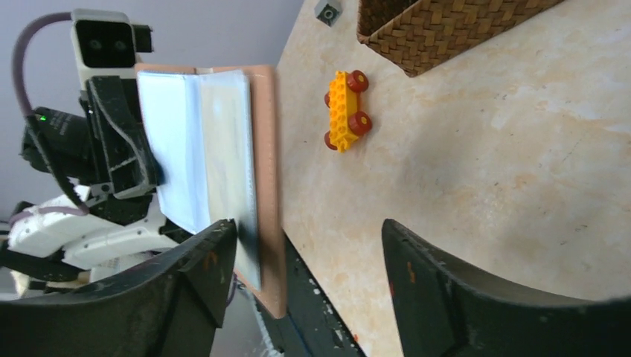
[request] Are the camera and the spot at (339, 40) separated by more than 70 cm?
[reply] No
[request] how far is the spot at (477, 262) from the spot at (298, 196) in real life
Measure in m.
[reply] Around 0.287 m
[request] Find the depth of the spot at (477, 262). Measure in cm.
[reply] Around 24.6 cm
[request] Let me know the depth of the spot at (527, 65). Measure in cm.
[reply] Around 25.2 cm
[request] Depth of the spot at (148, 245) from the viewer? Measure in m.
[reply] Around 0.481 m
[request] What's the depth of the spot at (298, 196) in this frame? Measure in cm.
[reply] Around 48.8 cm
